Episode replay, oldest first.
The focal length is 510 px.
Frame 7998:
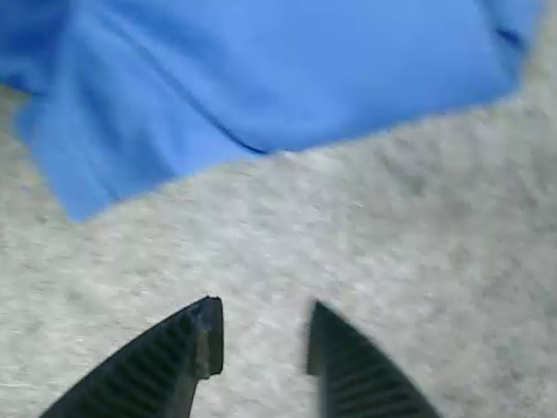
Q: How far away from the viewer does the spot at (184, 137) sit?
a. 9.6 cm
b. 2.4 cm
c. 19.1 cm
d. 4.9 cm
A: c. 19.1 cm
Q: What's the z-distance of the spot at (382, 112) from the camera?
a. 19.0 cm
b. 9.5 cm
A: a. 19.0 cm
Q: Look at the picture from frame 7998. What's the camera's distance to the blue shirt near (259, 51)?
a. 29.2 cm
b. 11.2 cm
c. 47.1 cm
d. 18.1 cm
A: d. 18.1 cm
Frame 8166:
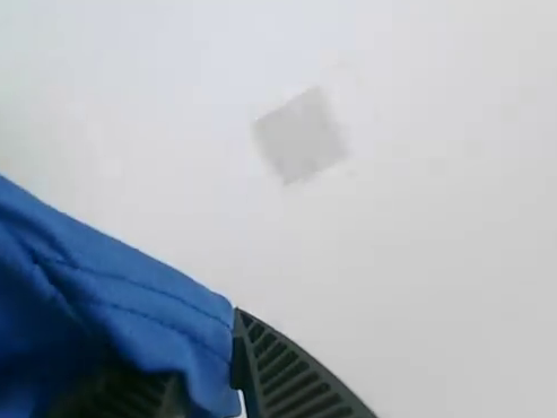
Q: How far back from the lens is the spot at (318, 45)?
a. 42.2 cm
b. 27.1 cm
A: a. 42.2 cm
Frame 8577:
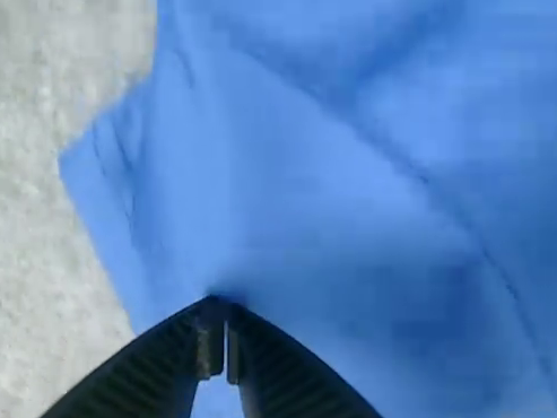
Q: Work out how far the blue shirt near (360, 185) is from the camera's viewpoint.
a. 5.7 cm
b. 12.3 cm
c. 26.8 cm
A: b. 12.3 cm
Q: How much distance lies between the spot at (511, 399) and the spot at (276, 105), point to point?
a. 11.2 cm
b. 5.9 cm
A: a. 11.2 cm
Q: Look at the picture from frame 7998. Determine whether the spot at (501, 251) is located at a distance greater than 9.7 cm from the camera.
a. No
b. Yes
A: b. Yes
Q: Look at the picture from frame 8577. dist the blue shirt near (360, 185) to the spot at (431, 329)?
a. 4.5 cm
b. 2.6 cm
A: a. 4.5 cm
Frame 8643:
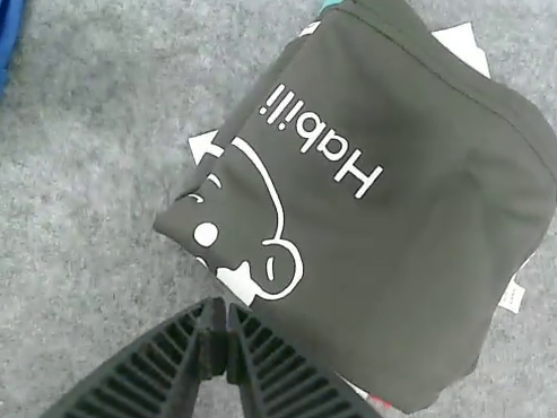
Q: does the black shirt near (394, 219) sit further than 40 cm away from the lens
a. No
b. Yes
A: a. No
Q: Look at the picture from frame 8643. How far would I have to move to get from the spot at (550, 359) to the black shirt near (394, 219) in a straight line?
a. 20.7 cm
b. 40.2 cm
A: a. 20.7 cm
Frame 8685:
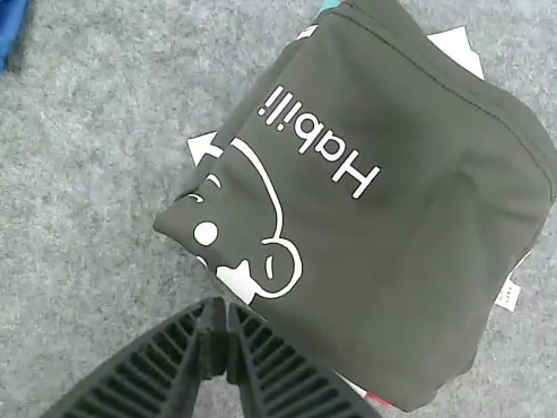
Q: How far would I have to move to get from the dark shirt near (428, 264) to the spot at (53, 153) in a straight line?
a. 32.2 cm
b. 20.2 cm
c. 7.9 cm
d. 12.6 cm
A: b. 20.2 cm
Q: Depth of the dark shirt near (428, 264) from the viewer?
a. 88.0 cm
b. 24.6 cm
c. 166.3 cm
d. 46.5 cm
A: b. 24.6 cm
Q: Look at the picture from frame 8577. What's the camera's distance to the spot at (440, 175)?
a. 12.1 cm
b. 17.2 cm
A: a. 12.1 cm
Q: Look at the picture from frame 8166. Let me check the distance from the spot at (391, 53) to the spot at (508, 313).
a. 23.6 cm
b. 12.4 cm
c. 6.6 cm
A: a. 23.6 cm
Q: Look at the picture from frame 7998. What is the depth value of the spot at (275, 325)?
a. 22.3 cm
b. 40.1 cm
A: a. 22.3 cm
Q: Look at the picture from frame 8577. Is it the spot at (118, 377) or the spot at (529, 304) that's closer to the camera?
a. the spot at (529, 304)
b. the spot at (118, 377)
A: b. the spot at (118, 377)
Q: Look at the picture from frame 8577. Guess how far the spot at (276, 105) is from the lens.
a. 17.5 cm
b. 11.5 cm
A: b. 11.5 cm
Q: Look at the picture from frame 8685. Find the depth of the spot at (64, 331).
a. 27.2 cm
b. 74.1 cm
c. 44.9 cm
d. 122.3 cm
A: a. 27.2 cm
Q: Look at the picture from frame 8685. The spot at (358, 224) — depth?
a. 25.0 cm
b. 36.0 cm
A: a. 25.0 cm
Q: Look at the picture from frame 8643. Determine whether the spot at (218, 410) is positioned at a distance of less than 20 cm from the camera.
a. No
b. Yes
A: a. No
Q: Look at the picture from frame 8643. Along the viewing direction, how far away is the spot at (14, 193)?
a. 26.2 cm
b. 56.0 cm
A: a. 26.2 cm
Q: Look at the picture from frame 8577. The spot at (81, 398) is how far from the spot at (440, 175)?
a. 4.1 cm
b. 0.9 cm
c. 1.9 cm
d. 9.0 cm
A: d. 9.0 cm
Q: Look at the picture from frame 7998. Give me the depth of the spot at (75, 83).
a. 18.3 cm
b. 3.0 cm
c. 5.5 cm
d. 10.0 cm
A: a. 18.3 cm
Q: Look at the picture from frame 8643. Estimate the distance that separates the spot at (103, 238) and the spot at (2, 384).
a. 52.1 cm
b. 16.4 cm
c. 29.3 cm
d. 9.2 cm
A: d. 9.2 cm
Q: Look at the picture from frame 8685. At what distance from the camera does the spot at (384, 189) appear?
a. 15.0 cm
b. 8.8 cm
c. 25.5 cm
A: c. 25.5 cm
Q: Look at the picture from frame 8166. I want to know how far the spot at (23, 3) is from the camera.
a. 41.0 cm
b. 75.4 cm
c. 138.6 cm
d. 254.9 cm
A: a. 41.0 cm
